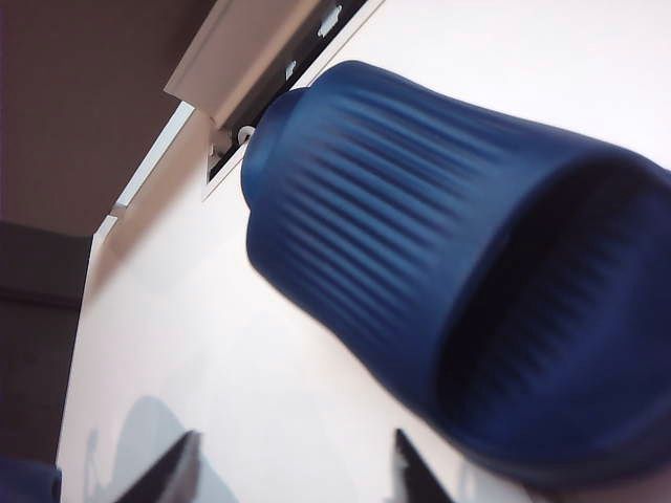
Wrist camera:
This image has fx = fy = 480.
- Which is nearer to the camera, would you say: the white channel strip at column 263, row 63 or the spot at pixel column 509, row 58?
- the spot at pixel column 509, row 58
